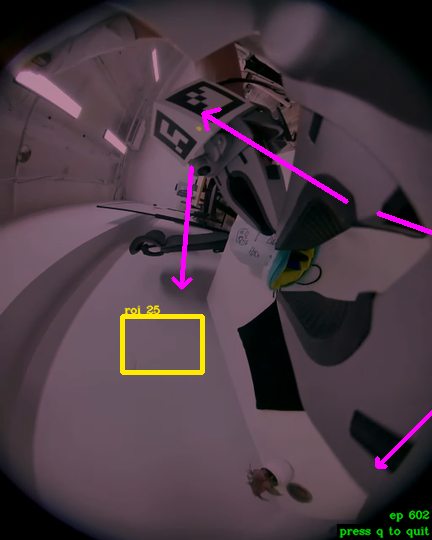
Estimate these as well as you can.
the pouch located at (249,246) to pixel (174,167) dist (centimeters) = 482.1
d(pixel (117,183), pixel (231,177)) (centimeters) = 501.0
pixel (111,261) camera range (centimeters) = 74.5
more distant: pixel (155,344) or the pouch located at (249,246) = pixel (155,344)
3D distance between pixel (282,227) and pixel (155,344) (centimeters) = 51.0
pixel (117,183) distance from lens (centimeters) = 299.5
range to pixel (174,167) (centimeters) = 343.2
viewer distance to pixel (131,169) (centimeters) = 317.0
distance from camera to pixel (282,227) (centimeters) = 9.6
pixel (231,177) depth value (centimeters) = 13.7
